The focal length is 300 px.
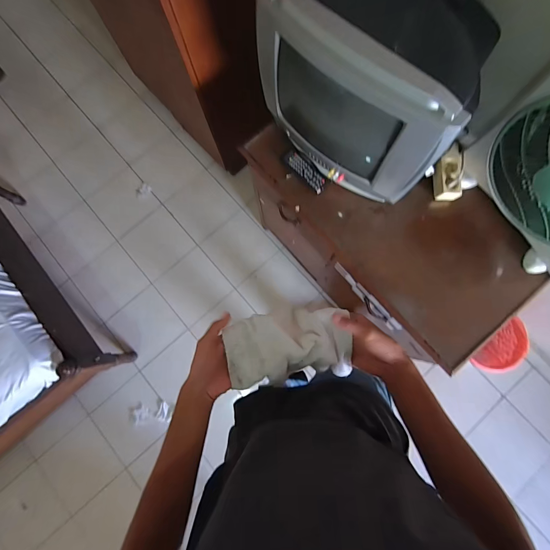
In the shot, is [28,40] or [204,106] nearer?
[204,106]

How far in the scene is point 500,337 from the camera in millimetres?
1299

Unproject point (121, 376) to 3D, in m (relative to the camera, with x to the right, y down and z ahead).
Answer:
(-0.740, 0.491, 1.463)

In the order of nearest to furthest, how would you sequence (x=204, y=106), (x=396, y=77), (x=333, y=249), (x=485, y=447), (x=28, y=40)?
(x=396, y=77)
(x=333, y=249)
(x=204, y=106)
(x=485, y=447)
(x=28, y=40)

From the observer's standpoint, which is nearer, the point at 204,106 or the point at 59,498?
the point at 204,106

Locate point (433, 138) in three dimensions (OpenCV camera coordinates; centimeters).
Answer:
(27.6, -23.7, 52.8)

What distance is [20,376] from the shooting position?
94.6cm

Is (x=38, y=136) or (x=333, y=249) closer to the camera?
(x=333, y=249)

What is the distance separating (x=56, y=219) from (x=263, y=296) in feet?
3.894

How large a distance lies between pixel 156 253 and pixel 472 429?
5.684ft

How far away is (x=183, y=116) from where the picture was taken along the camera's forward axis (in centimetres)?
152.9

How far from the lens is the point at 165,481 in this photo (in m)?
0.395

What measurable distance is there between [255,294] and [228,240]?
0.311 meters

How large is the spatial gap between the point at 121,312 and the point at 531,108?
1.657 meters

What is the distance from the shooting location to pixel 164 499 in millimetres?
386

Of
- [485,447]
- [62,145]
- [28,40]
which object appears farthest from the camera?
[28,40]

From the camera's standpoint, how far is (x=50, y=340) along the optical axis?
1.065 metres

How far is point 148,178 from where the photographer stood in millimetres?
1634

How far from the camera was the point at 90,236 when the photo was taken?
157.5 cm

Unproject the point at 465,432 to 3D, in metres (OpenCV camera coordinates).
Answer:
(0.886, 0.731, 1.407)

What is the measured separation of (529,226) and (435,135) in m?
0.412

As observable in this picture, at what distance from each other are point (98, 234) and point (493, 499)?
69.43 inches

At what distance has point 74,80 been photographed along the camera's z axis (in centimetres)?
175.6
